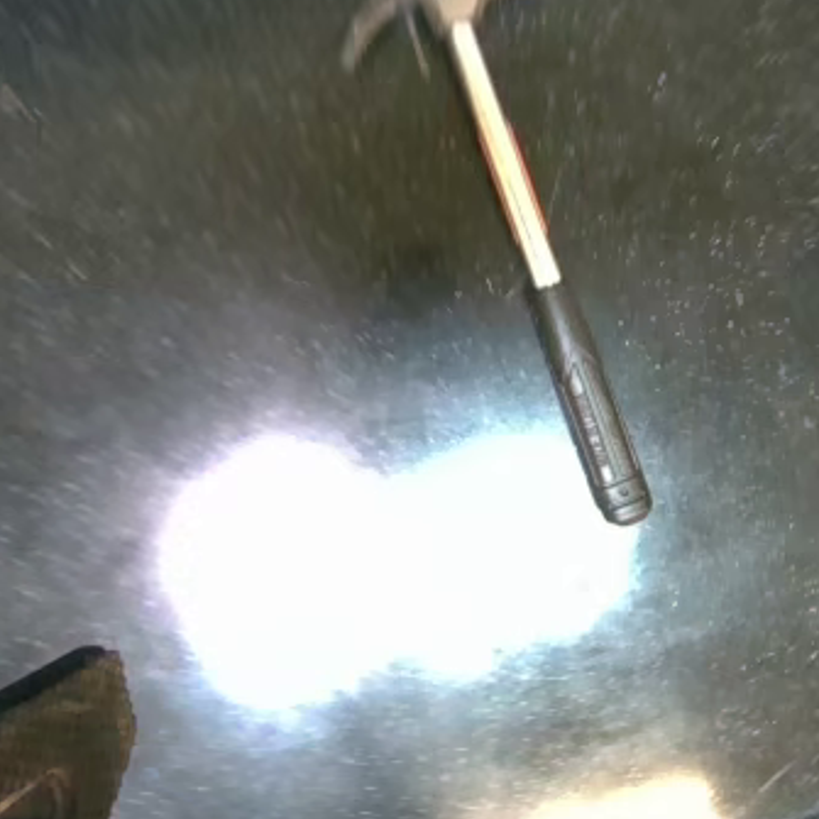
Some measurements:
1. The gripper tips — how far from the hammer at (595, 419)?
Options: 36 centimetres | 25 centimetres | 18 centimetres | 12 centimetres
18 centimetres
